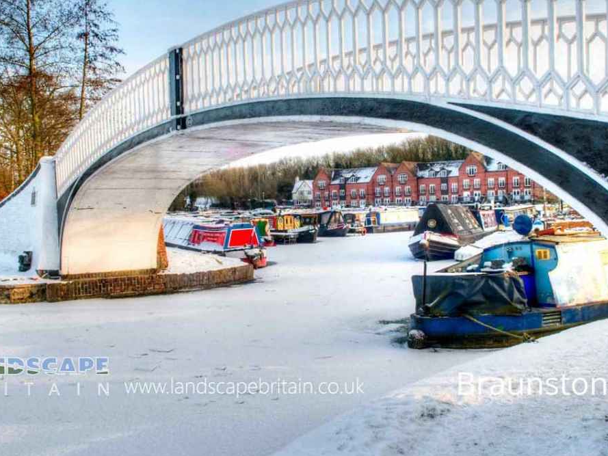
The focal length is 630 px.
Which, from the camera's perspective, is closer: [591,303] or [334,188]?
[591,303]

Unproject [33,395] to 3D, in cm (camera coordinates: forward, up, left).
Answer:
(625, -164, 264)

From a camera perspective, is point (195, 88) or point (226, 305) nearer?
point (195, 88)

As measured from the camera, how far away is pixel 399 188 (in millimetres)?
64413

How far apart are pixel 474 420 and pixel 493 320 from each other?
340 centimetres

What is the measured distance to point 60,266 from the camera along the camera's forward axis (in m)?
13.1

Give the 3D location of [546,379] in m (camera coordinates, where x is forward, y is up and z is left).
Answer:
(5.67, -1.39, -2.23)

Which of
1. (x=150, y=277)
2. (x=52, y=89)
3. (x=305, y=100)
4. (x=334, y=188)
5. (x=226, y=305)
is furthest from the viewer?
(x=334, y=188)

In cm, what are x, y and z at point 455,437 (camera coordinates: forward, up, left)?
(439, -148, -107)

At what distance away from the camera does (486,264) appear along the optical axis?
9.02m

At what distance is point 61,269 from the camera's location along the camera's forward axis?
517 inches

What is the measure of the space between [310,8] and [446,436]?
4261mm

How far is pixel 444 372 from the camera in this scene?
237 inches

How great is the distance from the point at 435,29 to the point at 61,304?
946 cm

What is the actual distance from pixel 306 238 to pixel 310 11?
23.8 meters

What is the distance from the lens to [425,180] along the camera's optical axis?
62.3 m

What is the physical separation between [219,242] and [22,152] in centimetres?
673

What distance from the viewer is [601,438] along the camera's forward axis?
406 centimetres

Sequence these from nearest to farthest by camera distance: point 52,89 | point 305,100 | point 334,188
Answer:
point 305,100, point 52,89, point 334,188

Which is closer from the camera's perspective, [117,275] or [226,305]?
[226,305]

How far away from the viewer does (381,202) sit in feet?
217

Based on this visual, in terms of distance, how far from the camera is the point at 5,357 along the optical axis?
7.77 m

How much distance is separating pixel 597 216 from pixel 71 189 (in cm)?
1037
